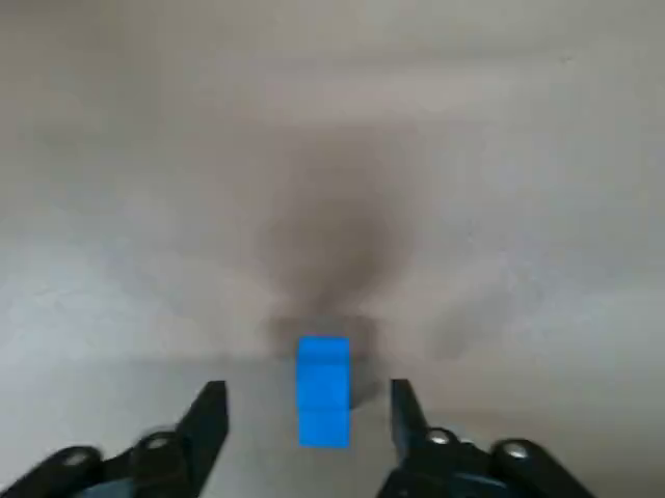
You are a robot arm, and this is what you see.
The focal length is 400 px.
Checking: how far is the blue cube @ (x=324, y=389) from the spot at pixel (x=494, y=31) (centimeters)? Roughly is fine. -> Approx. 13 cm.
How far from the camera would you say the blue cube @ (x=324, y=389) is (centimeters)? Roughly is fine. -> Approx. 14 cm.
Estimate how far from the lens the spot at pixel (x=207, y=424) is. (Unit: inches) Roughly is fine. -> Approx. 5 in.
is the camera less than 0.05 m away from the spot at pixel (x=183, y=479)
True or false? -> False.
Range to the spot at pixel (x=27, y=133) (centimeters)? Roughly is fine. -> Approx. 14 cm.
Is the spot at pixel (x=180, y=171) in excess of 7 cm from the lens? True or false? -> True.
